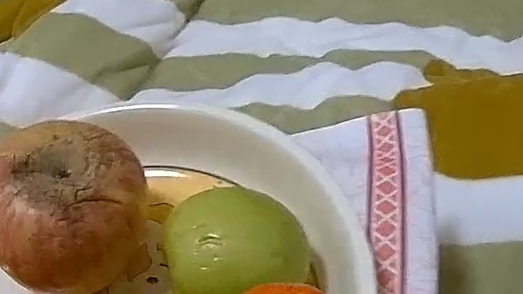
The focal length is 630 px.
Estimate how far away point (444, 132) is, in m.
0.45
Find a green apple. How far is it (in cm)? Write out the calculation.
Position in the image: (227, 241)
Edges: (171, 276), (294, 217)
Apparent span = √((294 − 171)² + (276 − 217)²) = 136 px
Actual span ≈ 4.9 cm
Distance from the camera = focal length × actual span ÷ apparent span = 630 × 4.9 ÷ 136 = 22.7 cm
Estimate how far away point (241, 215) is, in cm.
22.1
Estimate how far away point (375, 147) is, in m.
0.32
